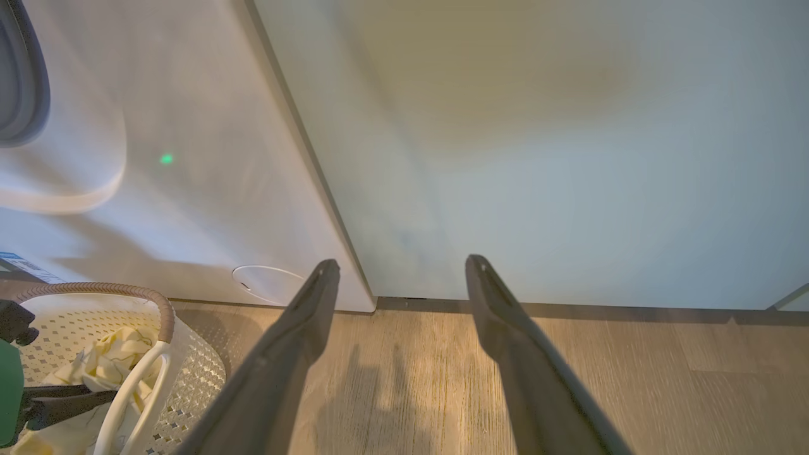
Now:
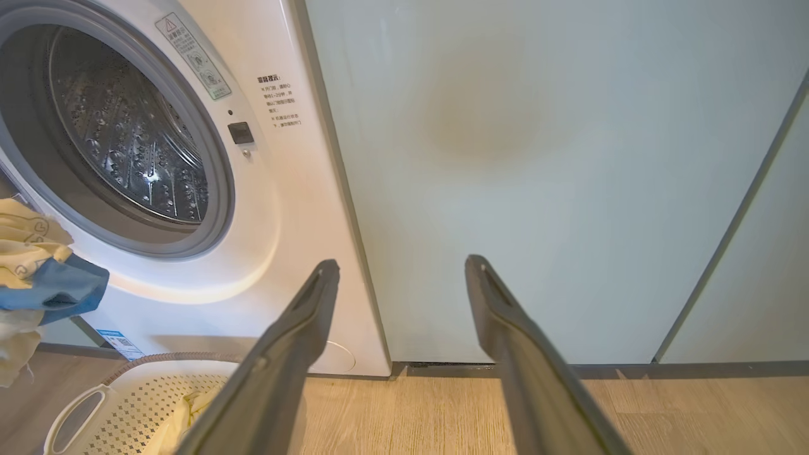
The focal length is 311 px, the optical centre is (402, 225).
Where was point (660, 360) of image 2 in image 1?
[780, 307]
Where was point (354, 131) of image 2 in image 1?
out of view
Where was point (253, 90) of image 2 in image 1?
out of view
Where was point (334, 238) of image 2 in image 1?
[212, 67]
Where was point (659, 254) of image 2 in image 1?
out of view
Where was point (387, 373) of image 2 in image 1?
[371, 309]
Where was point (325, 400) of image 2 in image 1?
hidden
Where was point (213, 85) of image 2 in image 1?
out of view
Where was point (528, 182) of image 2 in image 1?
out of view
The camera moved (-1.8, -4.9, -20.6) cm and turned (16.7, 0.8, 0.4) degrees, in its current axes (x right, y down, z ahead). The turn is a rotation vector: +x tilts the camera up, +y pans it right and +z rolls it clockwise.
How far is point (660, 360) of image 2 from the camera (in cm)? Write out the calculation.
Match in image 1: (780, 307)
Lens distortion: too large to triangulate
Depth by eye ≈ 46.2 cm
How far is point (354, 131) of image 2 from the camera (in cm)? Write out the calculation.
Match in image 1: out of view, so can't triangulate
Depth by eye ≈ 30.0 cm
